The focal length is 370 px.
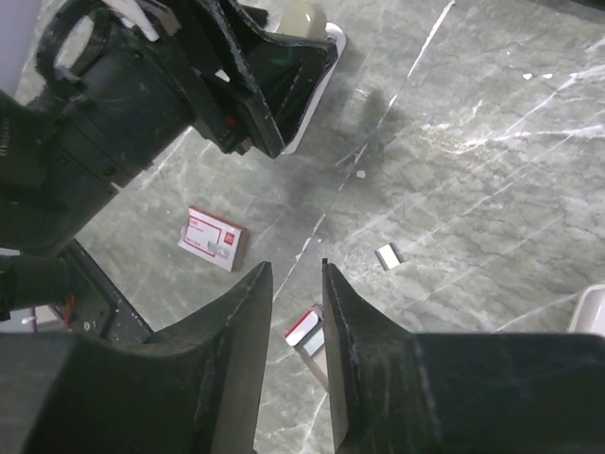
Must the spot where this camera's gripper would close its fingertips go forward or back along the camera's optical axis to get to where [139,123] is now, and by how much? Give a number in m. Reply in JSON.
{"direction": "forward", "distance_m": 0.027}

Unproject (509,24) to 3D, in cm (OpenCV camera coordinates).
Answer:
(12.6, -12.7, 23.2)

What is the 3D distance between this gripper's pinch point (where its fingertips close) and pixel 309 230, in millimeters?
152

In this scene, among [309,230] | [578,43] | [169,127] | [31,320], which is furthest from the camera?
[31,320]

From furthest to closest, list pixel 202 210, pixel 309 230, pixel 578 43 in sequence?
1. pixel 202 210
2. pixel 309 230
3. pixel 578 43

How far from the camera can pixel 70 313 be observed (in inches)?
17.42

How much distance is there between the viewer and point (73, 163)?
6.55 inches

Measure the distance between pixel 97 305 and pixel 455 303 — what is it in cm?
38.1

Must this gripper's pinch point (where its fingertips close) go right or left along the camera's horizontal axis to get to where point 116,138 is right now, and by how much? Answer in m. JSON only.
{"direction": "left", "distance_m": 0.085}

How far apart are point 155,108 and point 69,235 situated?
7.6 centimetres

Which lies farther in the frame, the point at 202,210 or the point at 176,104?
the point at 202,210

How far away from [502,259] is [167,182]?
12.23 inches

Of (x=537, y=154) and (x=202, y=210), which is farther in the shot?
(x=202, y=210)

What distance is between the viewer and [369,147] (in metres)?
0.28

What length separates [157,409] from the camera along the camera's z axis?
4.9 centimetres

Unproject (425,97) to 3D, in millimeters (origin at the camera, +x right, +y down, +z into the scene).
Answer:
(81, -88, 257)

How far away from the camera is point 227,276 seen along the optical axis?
1.121 ft

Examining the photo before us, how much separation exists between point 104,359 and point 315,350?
27.2cm

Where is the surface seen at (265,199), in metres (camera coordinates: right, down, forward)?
(-0.038, -0.022, 0.321)

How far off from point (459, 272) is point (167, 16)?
0.22m

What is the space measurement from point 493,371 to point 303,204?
0.899 ft

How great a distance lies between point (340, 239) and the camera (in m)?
0.29

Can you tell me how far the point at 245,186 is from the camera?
0.33 metres

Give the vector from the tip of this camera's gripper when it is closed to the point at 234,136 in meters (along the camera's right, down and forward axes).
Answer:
(-0.038, -0.069, 0.064)

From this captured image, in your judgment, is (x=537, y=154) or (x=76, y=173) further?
(x=537, y=154)

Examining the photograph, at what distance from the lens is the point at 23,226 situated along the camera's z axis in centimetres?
16.1

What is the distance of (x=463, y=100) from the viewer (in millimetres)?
245
